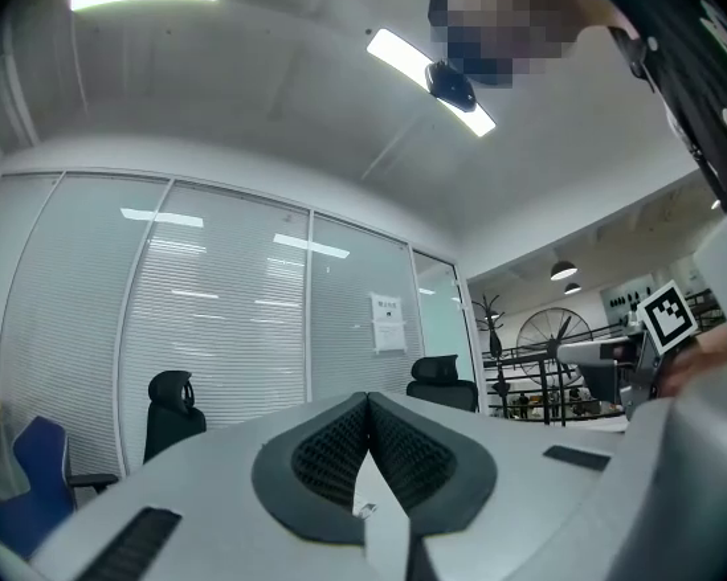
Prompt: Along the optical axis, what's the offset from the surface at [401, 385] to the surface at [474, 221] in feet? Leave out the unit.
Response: 3.8

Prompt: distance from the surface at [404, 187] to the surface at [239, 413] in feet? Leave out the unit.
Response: 9.3

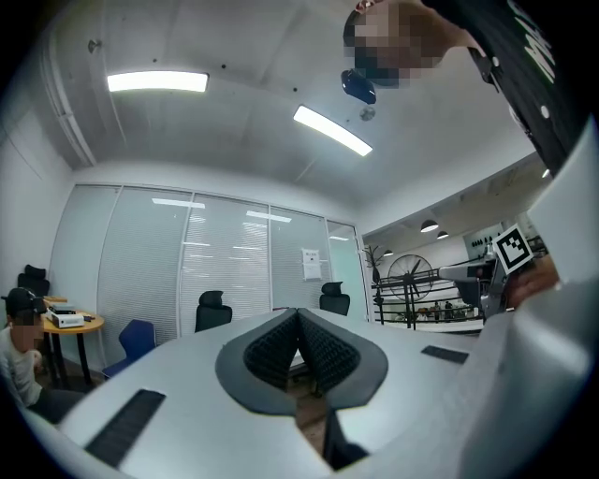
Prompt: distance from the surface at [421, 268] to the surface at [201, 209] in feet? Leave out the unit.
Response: 11.1

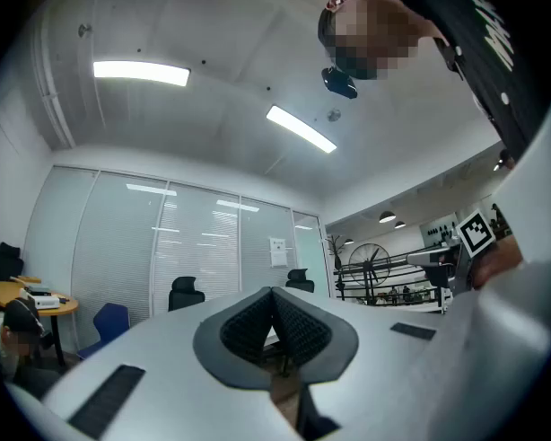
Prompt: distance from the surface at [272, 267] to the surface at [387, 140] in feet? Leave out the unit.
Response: 11.8

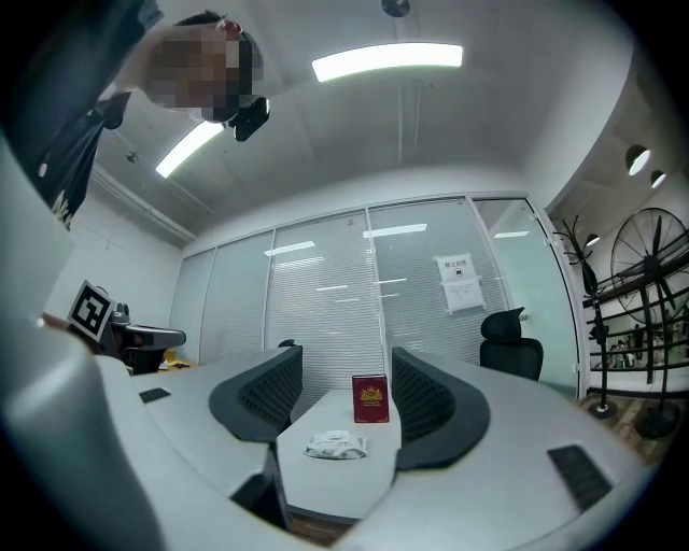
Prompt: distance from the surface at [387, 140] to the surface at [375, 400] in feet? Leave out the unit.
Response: 9.0

